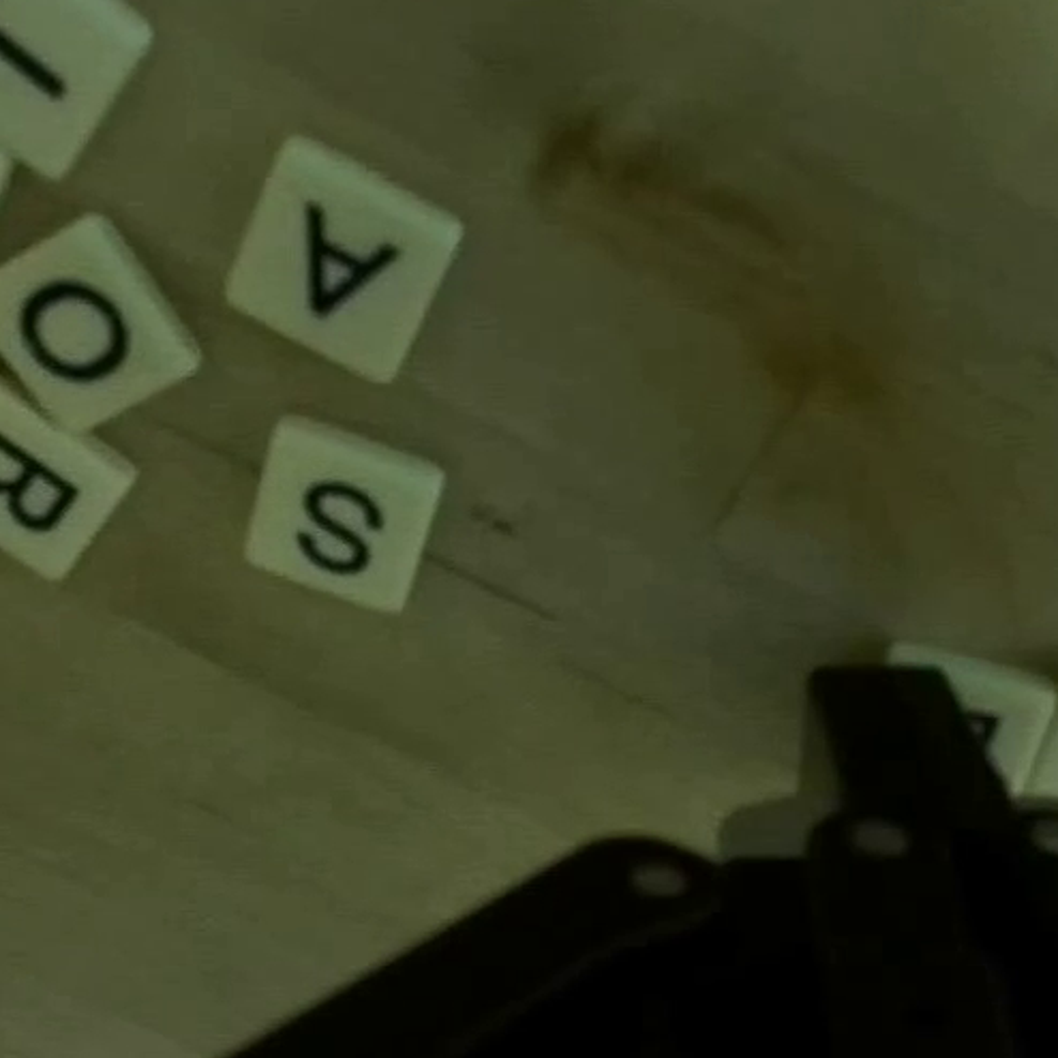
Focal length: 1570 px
1. Do you know how wide the tile at pixel 350,245 is in millimeters? Digits only.
19
2. Range to the tile at pixel 350,245 in millimeters? Digits only.
153
